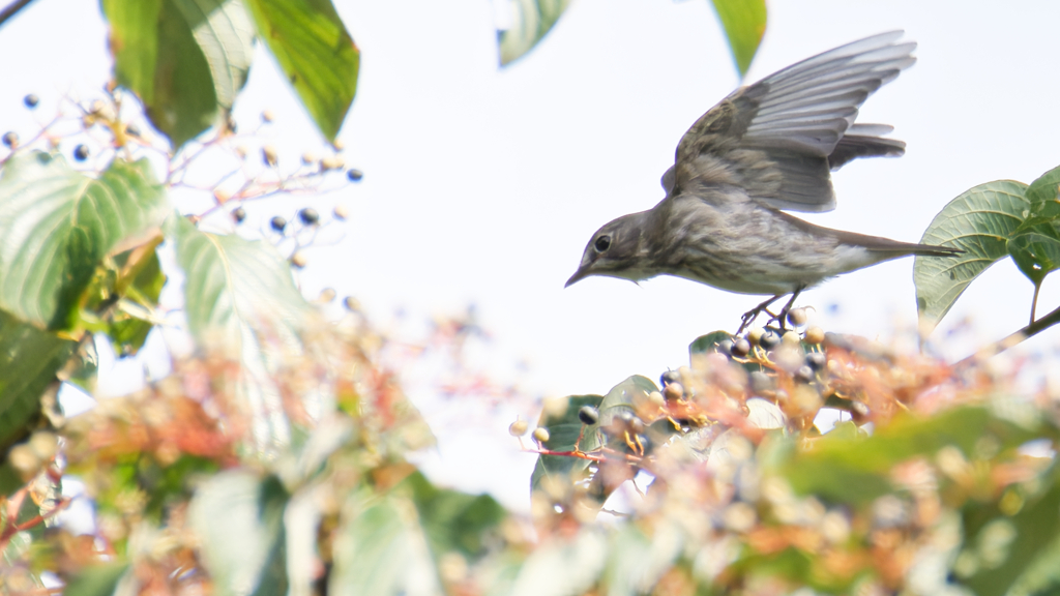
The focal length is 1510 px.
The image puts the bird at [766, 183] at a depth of 20.9 in.
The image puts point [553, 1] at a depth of 11.6 in.
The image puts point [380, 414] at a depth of 10.3 in.
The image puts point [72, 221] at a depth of 11.5 in.
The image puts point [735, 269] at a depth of 20.9 in.
